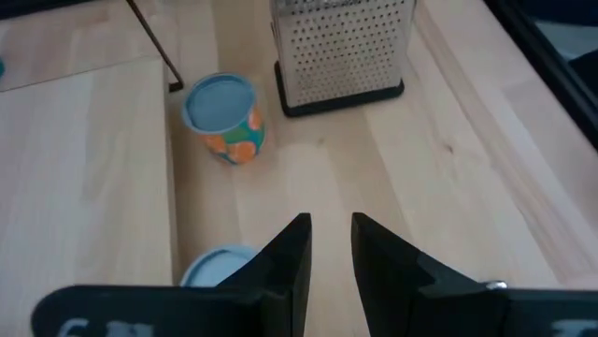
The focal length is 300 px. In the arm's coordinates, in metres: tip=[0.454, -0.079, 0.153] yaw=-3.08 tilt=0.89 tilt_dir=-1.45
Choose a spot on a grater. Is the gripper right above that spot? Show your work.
Grater: pixel (339, 36)
Where the gripper would land: (330, 293)
Offset right in the image ≈ 0.016 m
Offset up in the image ≈ 0.181 m
Image right, in the arm's axes = (cos(yaw), sin(yaw)) = (cos(-3.08), sin(-3.08)) = (-0.998, -0.062)
Image up, in the arm's axes = (-sin(yaw), cos(yaw)) = (0.062, -0.998)
Move = offset right × image right + offset up × image up = 0.016 × (-0.998, -0.062) + 0.181 × (0.062, -0.998) = (-0.005, -0.182) m
New position = tip + move = (0.454, -0.079) + (-0.005, -0.182) = (0.449, -0.261) m
Distance to move = √((-0.005)² + (-0.182)²) = 0.182 m
Lined up (within 0.02 m)? 0.182 ≥ 0.02, so no
